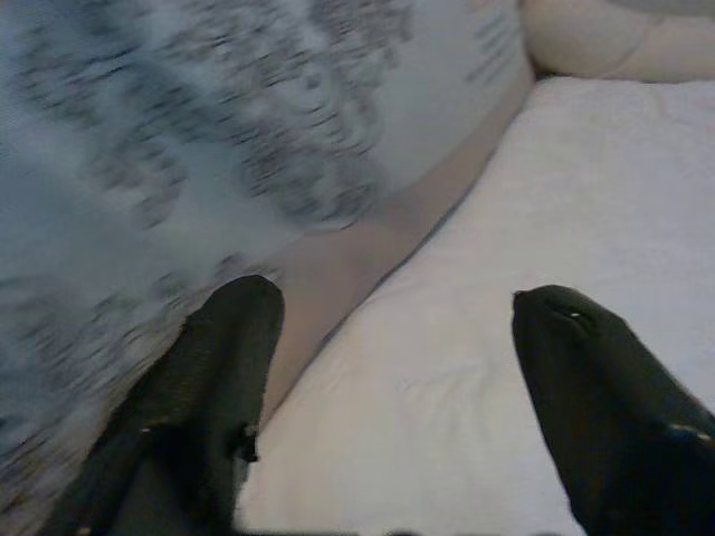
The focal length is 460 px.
<question>The spot at pixel column 626, row 41 to the spot at pixel column 187, row 163, how far? [mm]</question>
<answer>994</answer>
<question>closest to cam between the spot at pixel column 664, row 389 and the spot at pixel column 356, row 29?</question>
<answer>spot at pixel column 664, row 389</answer>
<question>Give the depth of the spot at pixel column 626, row 41 relative to the camera. [mm]</question>
<answer>918</answer>
<question>How far off is the spot at pixel column 187, row 163 from whoever took this picture? [mm]</question>
<answer>269</answer>
<question>I'd like the distance from the camera to the spot at pixel column 303, row 145. [mm]</question>
<answer>342</answer>
